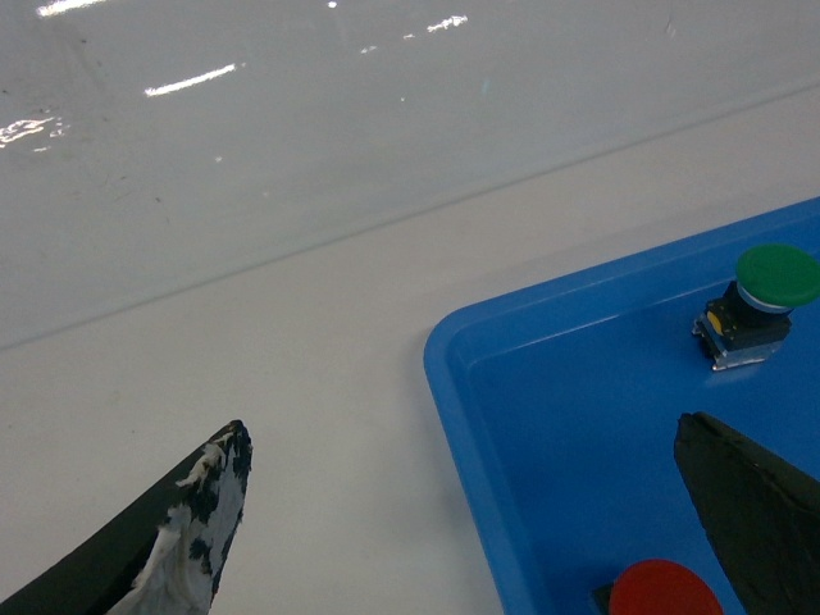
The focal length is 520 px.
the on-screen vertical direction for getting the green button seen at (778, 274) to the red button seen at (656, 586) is down
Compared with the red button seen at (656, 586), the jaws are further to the left in the image.
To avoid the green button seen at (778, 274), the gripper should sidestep left.
